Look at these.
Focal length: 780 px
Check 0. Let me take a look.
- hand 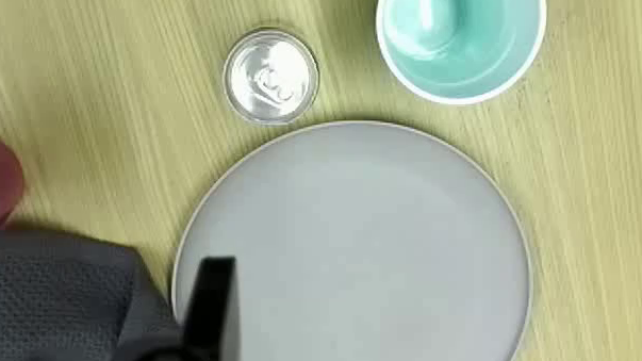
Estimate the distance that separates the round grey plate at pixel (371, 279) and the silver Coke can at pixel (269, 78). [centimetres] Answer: 20
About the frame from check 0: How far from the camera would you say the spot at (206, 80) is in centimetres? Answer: 55
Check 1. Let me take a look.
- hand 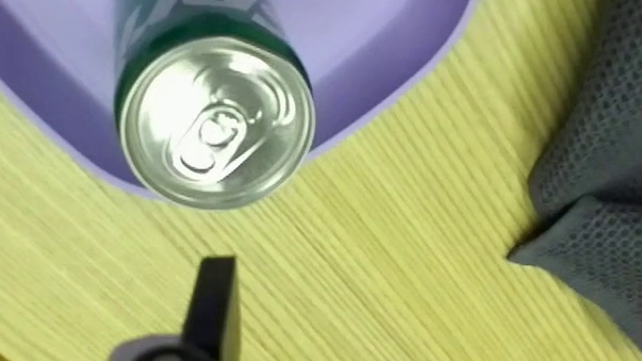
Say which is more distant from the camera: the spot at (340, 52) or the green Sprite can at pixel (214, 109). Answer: spot at (340, 52)
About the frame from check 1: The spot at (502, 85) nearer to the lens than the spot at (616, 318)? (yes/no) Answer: Yes
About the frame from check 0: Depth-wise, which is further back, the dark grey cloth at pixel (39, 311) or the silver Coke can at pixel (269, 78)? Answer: dark grey cloth
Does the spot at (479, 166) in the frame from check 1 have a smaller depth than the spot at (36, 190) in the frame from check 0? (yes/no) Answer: Yes
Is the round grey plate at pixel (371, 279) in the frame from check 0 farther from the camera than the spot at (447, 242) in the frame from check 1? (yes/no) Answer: Yes
